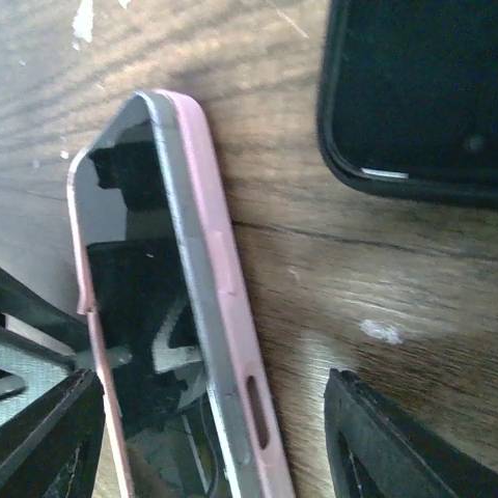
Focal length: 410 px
Input: Figure out the distance from the fingertips to the phone case at x=238, y=389. (in cm)
Output: 0.8 cm
